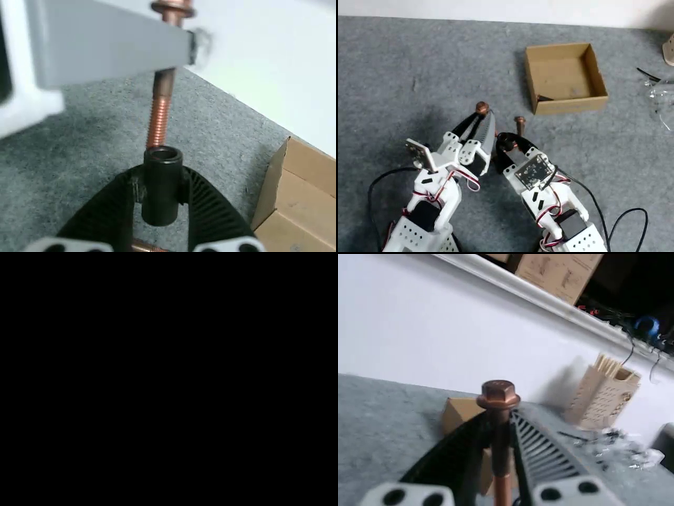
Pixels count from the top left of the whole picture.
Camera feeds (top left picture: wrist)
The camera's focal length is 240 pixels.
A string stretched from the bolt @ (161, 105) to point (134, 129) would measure 19.9 cm.
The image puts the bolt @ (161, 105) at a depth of 12.1 cm.
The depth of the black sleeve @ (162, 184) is 11.3 cm.
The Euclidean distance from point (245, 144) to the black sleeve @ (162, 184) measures 27.9 cm.
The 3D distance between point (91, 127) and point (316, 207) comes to 30.0 cm.
